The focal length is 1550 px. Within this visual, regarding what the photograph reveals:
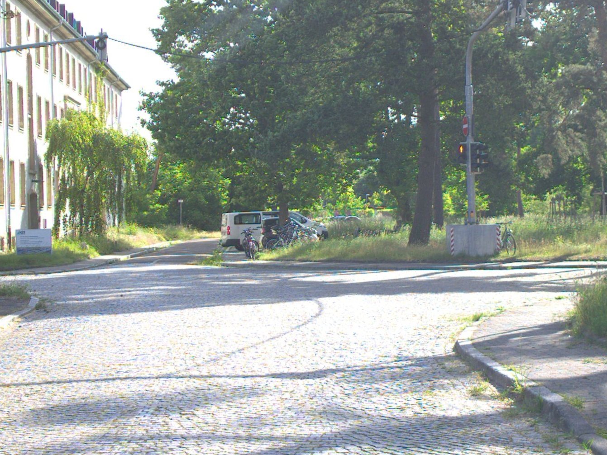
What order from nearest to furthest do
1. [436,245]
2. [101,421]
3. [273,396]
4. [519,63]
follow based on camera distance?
[101,421] < [273,396] < [519,63] < [436,245]

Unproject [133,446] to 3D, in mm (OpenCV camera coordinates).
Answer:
(-1145, 1471, 10449)

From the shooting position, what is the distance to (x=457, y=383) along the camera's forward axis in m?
14.4

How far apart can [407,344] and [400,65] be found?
31.8 meters

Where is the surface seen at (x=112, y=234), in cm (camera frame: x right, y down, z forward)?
(-940, 35, 7594)

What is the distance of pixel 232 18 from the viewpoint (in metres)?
65.6

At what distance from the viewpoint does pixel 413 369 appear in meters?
15.8

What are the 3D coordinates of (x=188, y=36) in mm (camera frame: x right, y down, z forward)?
(-4848, -7974, 64992)

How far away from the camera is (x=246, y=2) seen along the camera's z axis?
65.3m

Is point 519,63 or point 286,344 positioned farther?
point 519,63

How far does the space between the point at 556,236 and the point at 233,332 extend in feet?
111

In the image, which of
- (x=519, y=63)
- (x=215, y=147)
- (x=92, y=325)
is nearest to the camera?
(x=92, y=325)

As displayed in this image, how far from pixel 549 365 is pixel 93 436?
5.41 m

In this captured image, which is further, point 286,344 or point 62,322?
point 62,322

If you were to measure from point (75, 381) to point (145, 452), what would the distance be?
4.76m

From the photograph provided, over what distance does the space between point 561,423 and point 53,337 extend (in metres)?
10.8

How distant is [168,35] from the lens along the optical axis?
217 ft

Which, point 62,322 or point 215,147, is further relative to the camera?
point 215,147

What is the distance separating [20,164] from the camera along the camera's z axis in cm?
6616

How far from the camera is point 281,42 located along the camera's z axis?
205 feet

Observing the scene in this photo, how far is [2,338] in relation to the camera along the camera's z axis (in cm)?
2165

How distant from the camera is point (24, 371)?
52.4 ft

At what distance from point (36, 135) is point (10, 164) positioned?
738 centimetres
